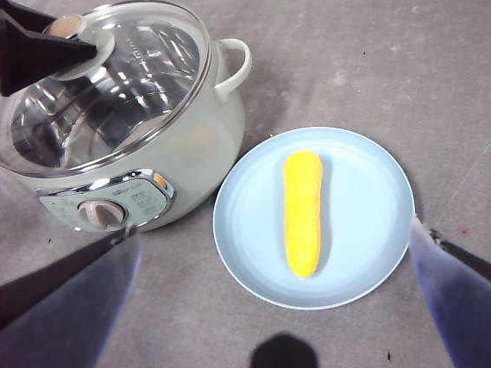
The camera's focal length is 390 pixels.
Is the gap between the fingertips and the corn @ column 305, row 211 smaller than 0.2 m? nope
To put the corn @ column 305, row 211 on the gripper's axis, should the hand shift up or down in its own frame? down
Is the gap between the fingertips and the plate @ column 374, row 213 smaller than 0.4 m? yep
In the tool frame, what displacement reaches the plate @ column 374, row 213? right by 0.098 m / down by 0.119 m / forward by 0.230 m
